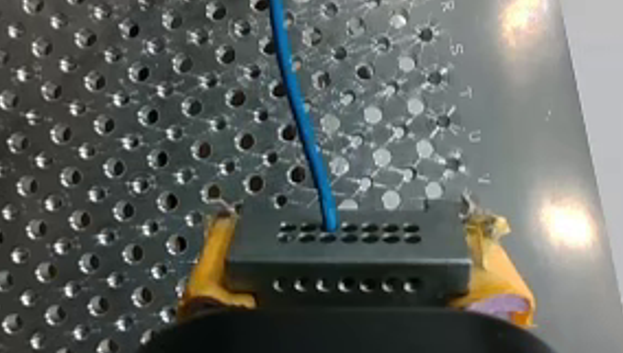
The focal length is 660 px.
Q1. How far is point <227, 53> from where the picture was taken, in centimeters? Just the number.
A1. 31.3

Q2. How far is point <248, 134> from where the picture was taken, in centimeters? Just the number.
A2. 30.7

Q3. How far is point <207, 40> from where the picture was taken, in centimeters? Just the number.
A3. 30.9

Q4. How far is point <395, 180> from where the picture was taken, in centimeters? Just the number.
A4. 30.4

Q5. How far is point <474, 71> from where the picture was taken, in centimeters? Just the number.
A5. 30.4

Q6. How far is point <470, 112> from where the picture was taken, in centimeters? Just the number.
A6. 30.4

